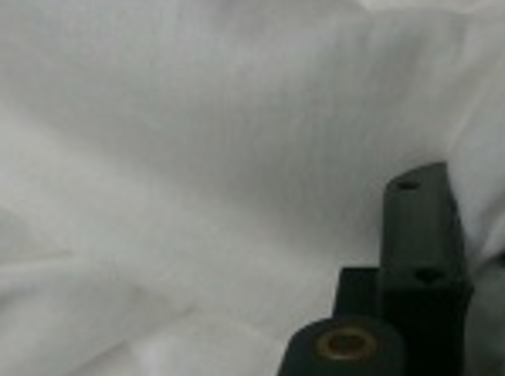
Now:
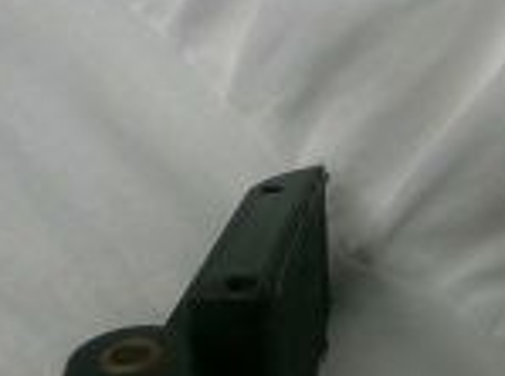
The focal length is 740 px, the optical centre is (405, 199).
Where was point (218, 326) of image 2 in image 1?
on the gripper
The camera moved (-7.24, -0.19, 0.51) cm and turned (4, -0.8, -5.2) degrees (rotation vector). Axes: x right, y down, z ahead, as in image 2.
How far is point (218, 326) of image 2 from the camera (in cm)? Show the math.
In image 1: it moves with the camera, so can't triangulate
Estimated depth ≈ 7.3 cm
